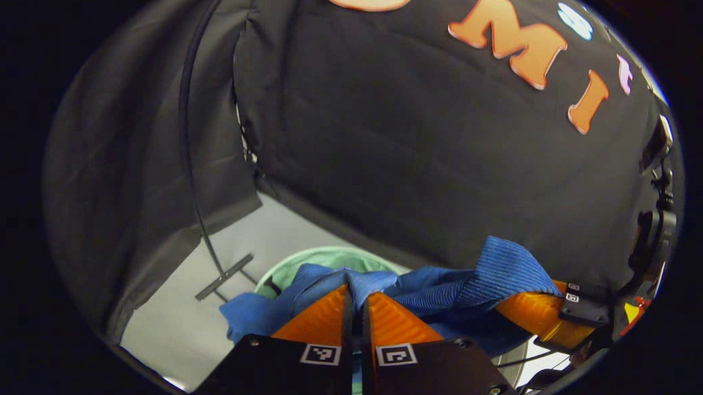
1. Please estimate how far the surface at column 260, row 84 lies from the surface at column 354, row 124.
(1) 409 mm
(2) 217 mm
1
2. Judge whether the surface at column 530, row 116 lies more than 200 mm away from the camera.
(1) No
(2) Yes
2
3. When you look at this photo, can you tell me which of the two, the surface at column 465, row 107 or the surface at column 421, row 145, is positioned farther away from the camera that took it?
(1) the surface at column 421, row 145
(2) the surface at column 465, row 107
1
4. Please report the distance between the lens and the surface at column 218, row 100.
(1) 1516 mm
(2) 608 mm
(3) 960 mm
2
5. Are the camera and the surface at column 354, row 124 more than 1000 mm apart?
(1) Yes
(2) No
2
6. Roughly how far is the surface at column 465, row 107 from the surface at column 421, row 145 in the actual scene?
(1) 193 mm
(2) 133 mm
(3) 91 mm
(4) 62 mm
1
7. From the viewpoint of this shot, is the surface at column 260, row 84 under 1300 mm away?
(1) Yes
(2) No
1
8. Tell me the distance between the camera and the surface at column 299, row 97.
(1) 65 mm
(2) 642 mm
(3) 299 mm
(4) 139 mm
2
